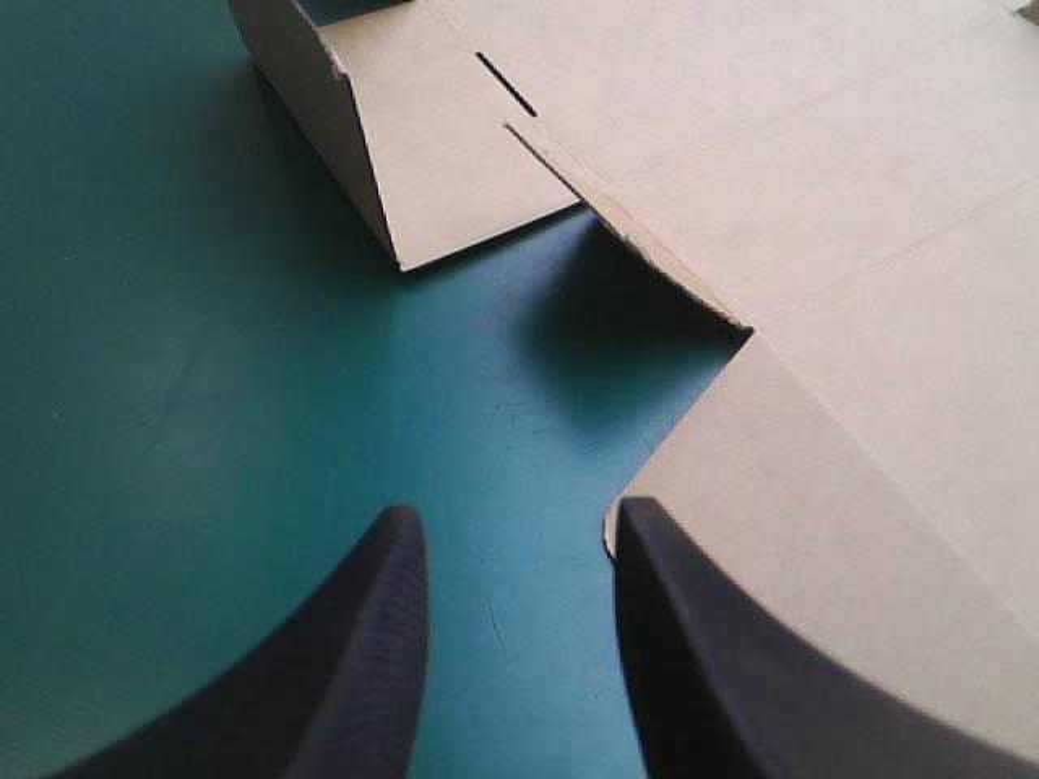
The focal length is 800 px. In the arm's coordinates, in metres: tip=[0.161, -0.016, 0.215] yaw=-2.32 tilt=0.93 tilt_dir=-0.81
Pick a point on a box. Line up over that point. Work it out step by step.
Box: pixel (846, 211)
Spot straight below the gripper: (488, 717)
Error right in the image ≈ 0.159 m
Error up in the image ≈ 0.201 m
Image right, in the arm's axes = (cos(yaw), sin(yaw)) = (cos(-2.32), sin(-2.32)) = (-0.681, -0.732)
Image up, in the arm's axes = (-sin(yaw), cos(yaw)) = (0.732, -0.681)
Move = error right · image right + error up · image up = 0.159 · (-0.681, -0.732) + 0.201 · (0.732, -0.681) = (0.039, -0.253) m
Goal = tip + move = (0.161, -0.016) + (0.039, -0.253) = (0.200, -0.269) m
Length of the move = √(0.039² + (-0.253)²) = 0.256 m
Already lined up (within 0.02 m)? 0.256 ≥ 0.02, so no
